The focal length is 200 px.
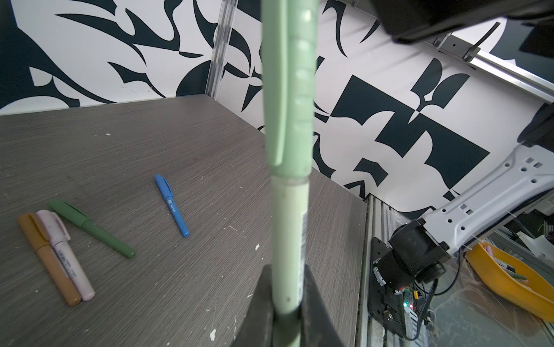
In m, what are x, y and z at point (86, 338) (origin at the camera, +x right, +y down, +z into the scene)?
(-0.199, 0.160, 0.220)

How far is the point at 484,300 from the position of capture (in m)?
0.50

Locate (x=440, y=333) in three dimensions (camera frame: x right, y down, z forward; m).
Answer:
(0.321, 0.293, 0.381)

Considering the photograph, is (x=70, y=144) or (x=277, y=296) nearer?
(x=277, y=296)

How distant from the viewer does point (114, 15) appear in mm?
449

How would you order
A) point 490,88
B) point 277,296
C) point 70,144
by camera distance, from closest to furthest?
point 277,296 → point 70,144 → point 490,88

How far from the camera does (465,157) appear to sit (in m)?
0.53

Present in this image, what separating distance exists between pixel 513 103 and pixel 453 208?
1.228 feet

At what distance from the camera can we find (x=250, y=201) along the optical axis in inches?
17.69

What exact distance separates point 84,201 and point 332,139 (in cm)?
63.3

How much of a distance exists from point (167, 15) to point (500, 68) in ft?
2.81

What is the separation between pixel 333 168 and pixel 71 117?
0.71 meters

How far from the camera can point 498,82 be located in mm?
447

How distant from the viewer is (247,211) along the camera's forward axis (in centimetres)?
42.5

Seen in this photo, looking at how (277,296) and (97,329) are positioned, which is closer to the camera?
(277,296)

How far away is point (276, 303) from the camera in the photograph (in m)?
0.07

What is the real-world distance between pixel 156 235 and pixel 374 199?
63.9 centimetres

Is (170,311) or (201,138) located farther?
(201,138)

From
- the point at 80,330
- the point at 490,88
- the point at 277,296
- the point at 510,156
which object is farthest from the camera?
the point at 490,88

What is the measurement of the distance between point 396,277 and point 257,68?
0.71 meters

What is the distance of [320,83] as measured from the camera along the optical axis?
626 millimetres

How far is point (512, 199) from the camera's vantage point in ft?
0.93

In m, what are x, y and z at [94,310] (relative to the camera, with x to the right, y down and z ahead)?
(-0.207, 0.145, 0.236)
